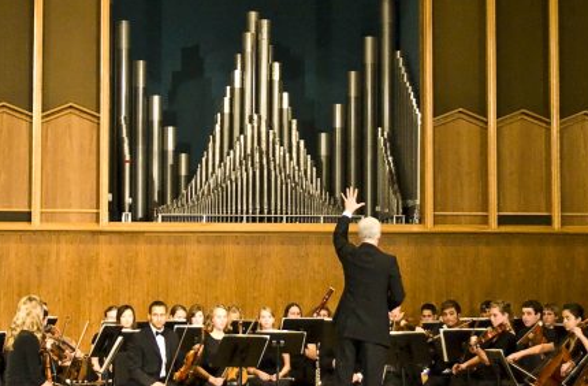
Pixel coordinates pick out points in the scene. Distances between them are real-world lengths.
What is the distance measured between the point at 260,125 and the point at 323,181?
870mm

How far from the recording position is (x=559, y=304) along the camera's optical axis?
14.7m

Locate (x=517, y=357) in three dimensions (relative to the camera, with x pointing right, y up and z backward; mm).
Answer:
(1669, -1229, -10697)

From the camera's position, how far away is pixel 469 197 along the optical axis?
14.8 meters

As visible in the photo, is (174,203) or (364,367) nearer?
(364,367)

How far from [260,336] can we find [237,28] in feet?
20.3

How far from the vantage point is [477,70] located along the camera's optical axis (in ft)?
48.9

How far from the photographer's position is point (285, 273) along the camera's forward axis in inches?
572

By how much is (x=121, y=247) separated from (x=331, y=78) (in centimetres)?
312

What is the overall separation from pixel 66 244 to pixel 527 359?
17.6 feet

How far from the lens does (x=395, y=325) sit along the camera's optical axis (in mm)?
12309

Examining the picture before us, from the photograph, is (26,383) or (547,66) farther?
(547,66)

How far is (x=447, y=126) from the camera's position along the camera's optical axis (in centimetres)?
1479

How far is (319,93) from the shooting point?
618 inches

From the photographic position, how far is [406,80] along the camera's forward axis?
14.9 metres

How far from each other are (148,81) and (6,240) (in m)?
2.47

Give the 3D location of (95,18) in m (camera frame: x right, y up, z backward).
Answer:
(-2.04, 1.79, -14.59)

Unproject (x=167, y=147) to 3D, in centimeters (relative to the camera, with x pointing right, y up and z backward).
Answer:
(-130, 47, -1461)

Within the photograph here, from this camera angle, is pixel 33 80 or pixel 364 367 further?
pixel 33 80

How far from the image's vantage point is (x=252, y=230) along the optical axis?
14.4 m

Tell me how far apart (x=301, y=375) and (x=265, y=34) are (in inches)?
163
